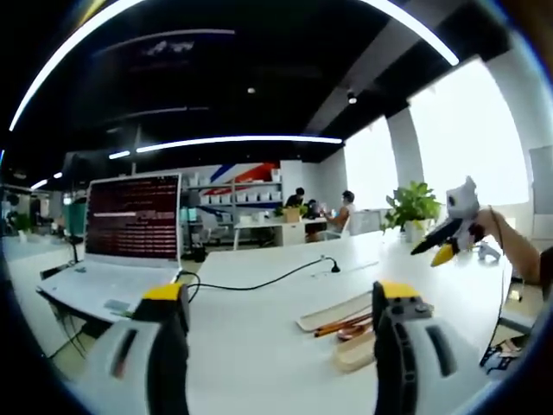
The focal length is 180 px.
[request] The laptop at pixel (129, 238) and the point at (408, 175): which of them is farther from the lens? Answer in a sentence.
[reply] When the laptop at pixel (129, 238) and the point at (408, 175) are compared by camera distance, the farther is the point at (408, 175).
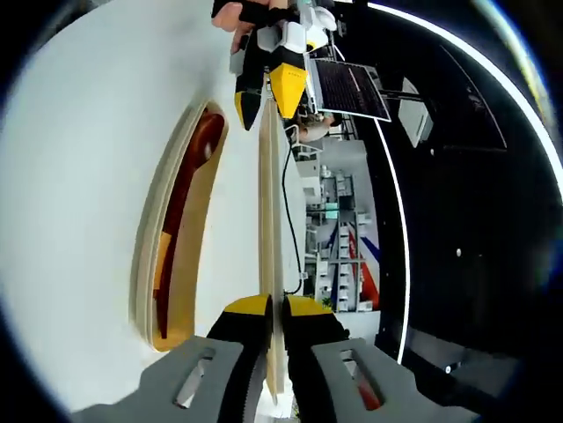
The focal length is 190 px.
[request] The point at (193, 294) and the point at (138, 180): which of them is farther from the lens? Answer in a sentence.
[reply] When the point at (193, 294) and the point at (138, 180) are compared by camera distance, the farther is the point at (193, 294).
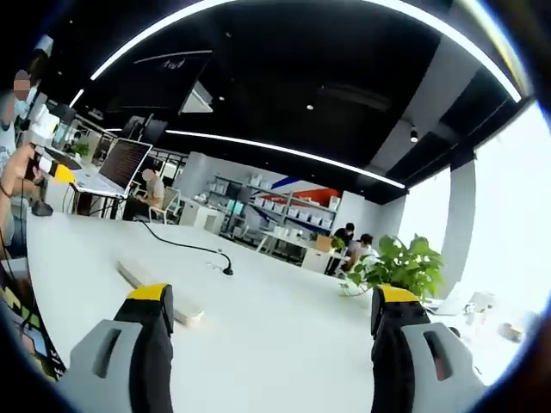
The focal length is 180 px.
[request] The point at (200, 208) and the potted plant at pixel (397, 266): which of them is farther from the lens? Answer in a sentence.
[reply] When the point at (200, 208) and the potted plant at pixel (397, 266) are compared by camera distance, the farther is the point at (200, 208).
